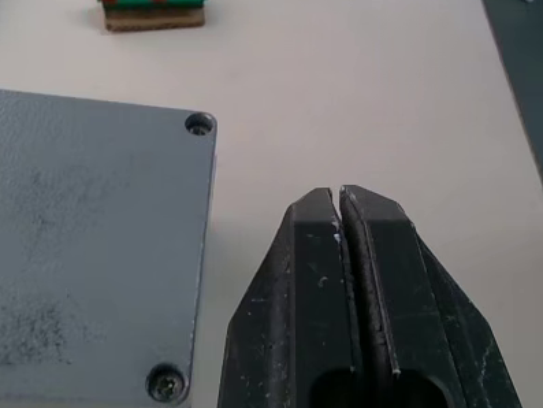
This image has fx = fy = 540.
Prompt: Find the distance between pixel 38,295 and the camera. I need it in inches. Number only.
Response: 4.2

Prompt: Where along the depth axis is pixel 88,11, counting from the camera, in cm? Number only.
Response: 22.1

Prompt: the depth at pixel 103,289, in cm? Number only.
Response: 11.0

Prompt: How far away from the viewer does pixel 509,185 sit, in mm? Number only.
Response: 203

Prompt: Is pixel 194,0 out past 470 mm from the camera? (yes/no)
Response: no

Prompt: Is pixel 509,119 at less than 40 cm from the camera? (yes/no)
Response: yes

